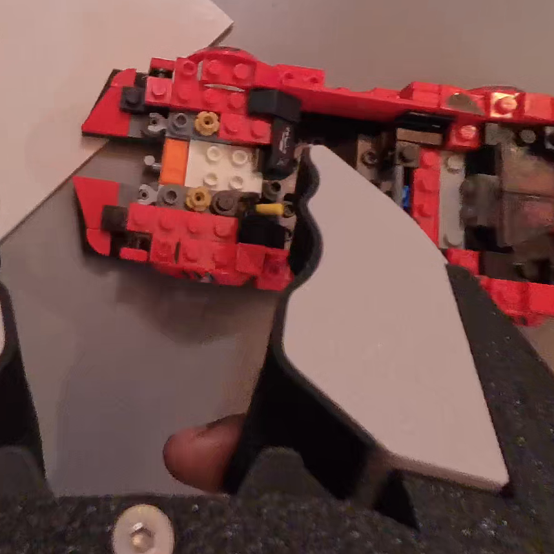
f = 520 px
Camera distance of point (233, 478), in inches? Roughly 5.9 in from the viewpoint.
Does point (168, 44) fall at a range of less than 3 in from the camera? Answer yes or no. No
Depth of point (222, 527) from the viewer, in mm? Its depth is about 56 mm.
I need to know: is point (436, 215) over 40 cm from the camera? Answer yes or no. No
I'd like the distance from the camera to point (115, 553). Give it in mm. That's 53 mm.
